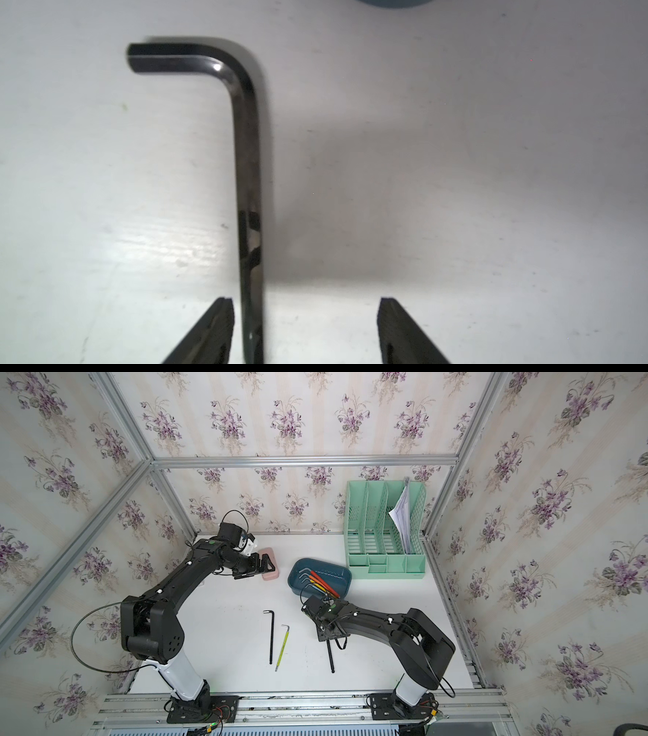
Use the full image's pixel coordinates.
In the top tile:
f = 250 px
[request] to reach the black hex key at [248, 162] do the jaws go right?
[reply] nope
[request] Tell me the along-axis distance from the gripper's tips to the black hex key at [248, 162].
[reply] approximately 3.5 centimetres
